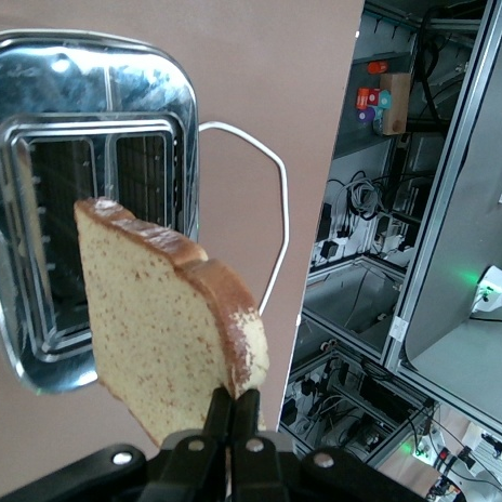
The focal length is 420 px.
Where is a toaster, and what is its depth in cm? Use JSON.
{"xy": [38, 119], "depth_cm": 23.5}
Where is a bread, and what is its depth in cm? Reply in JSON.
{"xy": [177, 325], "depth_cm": 16.3}
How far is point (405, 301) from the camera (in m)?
1.41
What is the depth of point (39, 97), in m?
0.23
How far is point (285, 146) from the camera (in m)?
0.65
